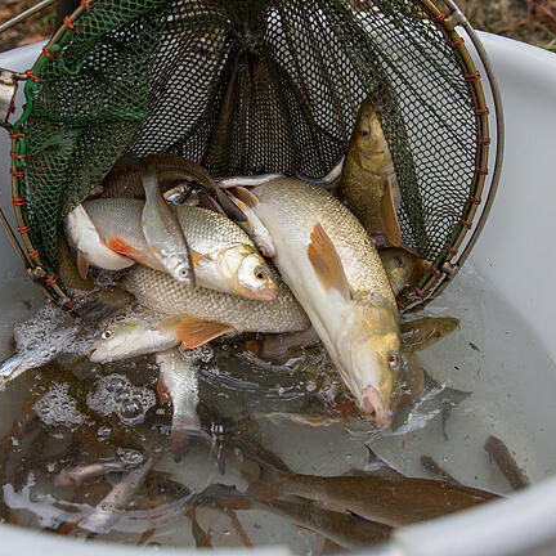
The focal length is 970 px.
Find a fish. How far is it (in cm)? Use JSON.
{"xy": [372, 496], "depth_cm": 87.4}
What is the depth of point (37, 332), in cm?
108.0
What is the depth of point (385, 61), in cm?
99.5
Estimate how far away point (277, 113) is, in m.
1.112
